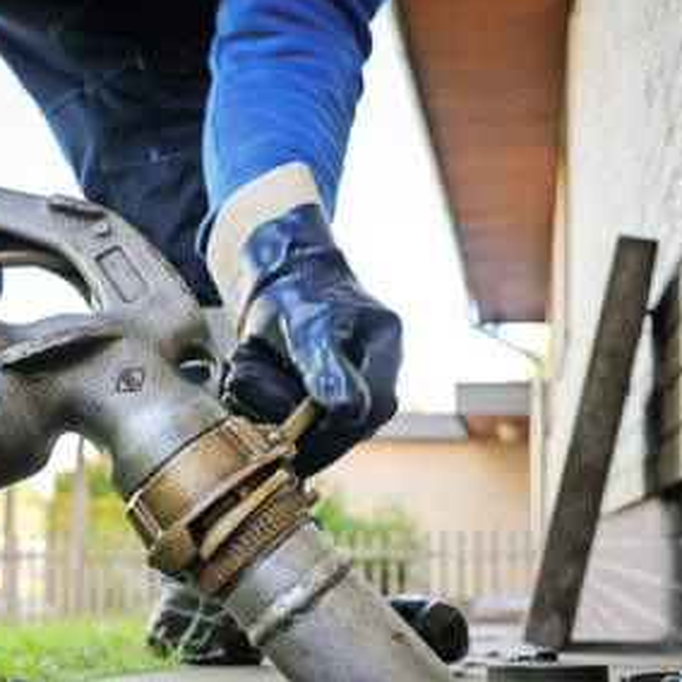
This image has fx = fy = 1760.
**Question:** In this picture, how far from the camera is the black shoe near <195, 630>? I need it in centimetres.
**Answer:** 142.0 centimetres.

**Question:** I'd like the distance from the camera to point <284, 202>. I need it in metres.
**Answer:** 1.018 metres.

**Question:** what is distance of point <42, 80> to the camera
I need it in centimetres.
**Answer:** 152.7 centimetres.

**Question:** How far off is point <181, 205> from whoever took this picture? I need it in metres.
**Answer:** 1.435 metres.

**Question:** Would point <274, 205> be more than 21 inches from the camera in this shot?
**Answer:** Yes.

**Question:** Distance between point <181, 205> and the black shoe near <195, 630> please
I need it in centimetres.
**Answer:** 34.6 centimetres.

